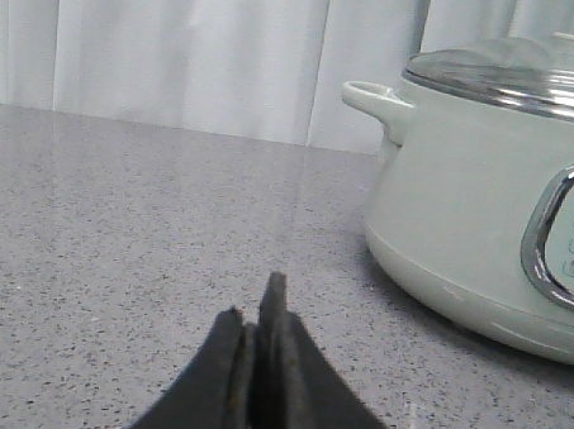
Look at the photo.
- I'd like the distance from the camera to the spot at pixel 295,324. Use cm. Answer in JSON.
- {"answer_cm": 11.5}
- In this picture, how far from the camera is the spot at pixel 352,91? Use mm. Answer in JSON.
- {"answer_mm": 372}
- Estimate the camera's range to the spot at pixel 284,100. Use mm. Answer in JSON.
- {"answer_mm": 763}
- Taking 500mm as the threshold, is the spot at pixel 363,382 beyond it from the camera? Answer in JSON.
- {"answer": false}
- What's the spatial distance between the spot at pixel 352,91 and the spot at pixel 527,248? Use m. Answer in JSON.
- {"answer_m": 0.136}
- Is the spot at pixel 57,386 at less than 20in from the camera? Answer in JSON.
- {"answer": true}
